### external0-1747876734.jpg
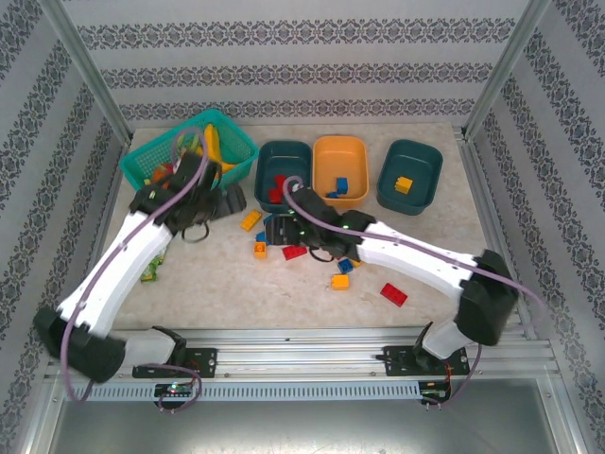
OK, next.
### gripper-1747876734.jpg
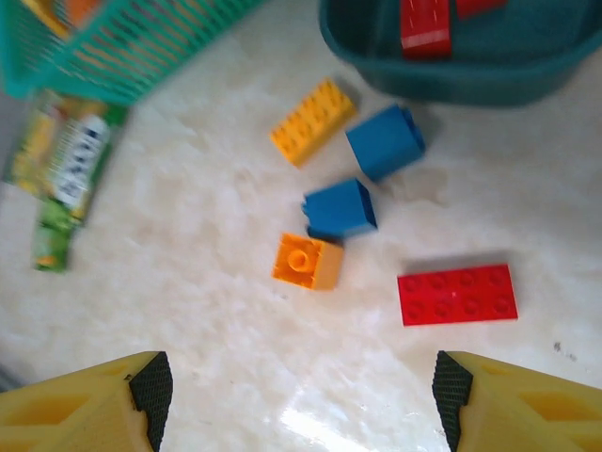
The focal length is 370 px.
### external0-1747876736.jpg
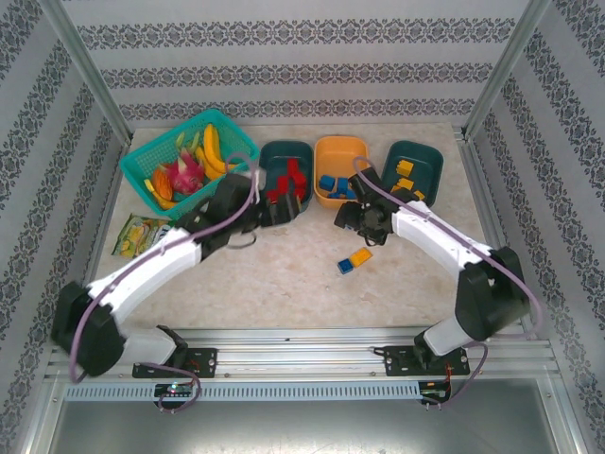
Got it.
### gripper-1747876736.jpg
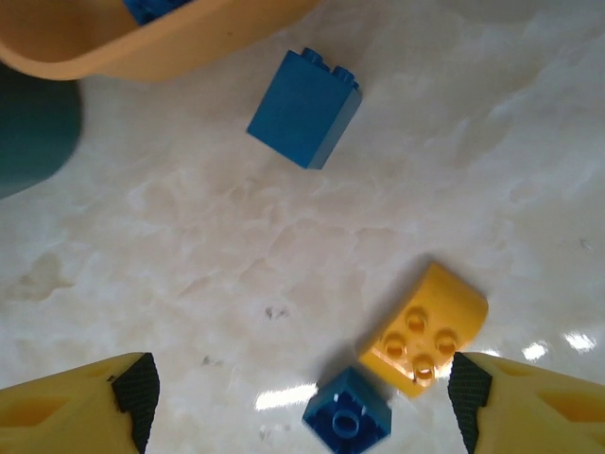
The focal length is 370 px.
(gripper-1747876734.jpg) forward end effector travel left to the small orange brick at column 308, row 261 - 13.7 cm.
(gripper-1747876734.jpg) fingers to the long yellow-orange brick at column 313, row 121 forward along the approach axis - 21.6 cm.
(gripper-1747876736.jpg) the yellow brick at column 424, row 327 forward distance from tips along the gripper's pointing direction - 6.2 cm.
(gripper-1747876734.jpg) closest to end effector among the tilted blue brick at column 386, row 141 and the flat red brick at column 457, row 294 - The flat red brick.
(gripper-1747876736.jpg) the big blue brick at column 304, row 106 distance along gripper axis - 9.1 cm.
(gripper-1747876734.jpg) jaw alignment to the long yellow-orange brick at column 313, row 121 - 1.0 cm to the right; 2.5 cm up.
